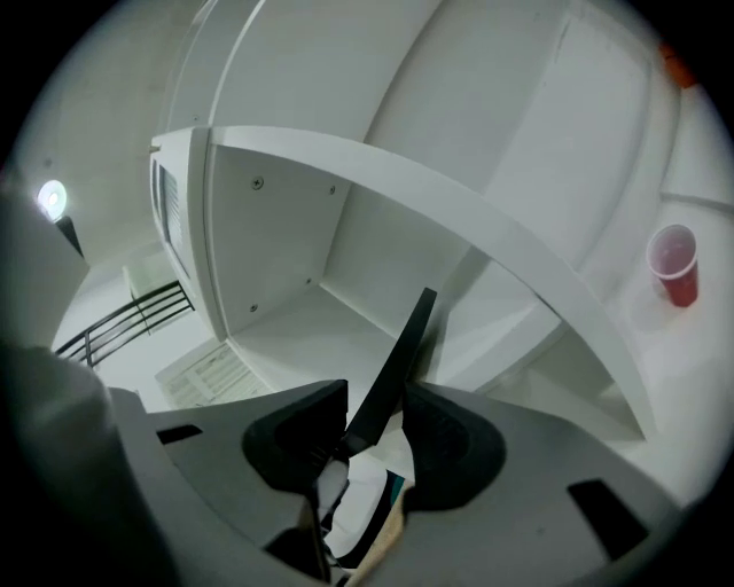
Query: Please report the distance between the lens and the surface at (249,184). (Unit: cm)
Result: About 13.5 centimeters
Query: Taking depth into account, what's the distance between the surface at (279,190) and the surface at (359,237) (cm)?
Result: About 17.6 centimeters
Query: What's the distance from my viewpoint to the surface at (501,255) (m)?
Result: About 0.048 meters
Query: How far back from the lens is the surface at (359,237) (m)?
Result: About 0.324 meters
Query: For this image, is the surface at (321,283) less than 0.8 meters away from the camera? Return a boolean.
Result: True
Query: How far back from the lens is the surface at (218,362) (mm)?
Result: About 1711 millimeters
